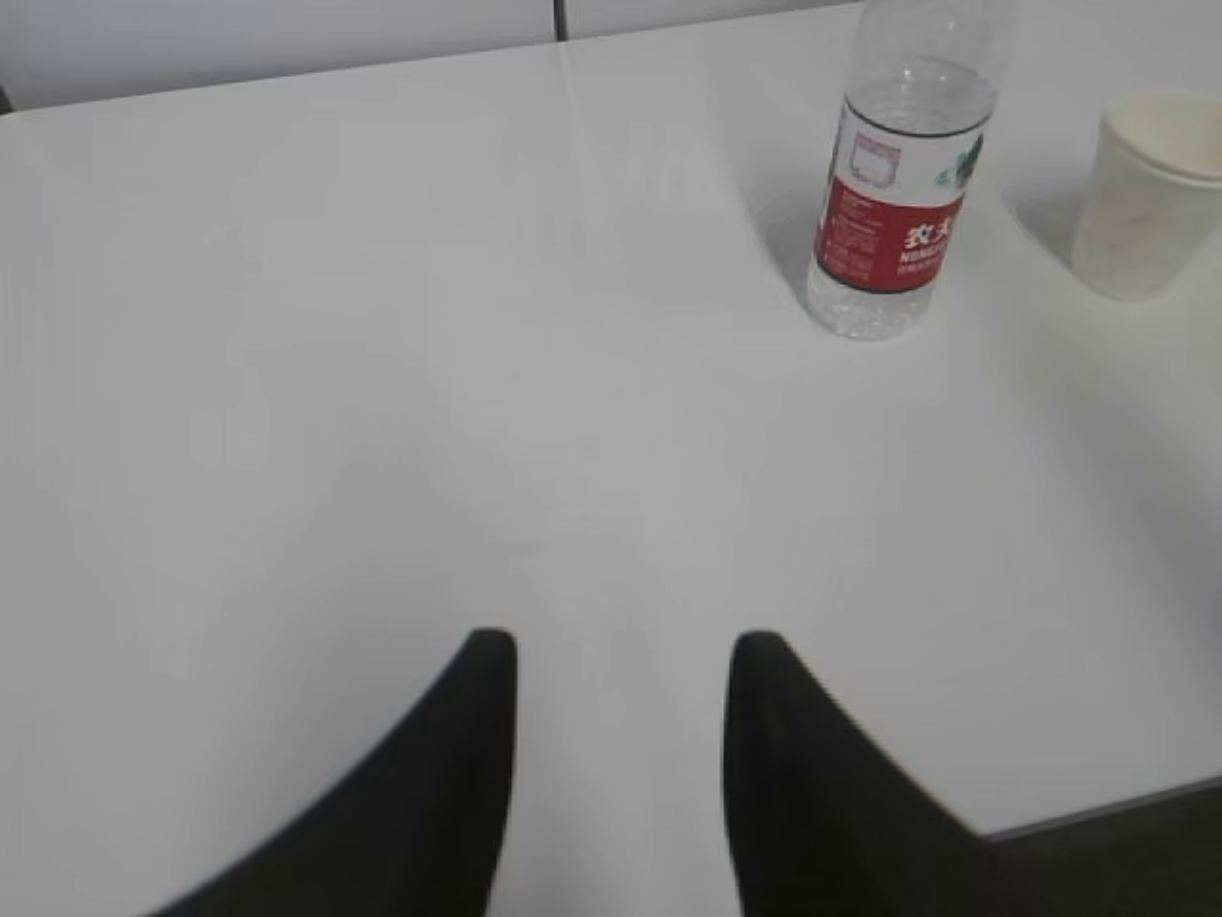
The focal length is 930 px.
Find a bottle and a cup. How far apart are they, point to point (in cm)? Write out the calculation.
Bottle: pixel (927, 67), depth ≈ 37.4 cm
Cup: pixel (1152, 211), depth ≈ 44.6 cm
Difference in the image plane ≈ 13.6 cm
Depth difference = 44.6 - 37.4 = 7.2 cm
Distance = √(difference in the image plane² + depth difference²) = √(13.6² + 7.2²) = 15.4 cm
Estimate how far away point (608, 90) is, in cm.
63.9
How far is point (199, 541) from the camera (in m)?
0.412
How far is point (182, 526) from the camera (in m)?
0.417
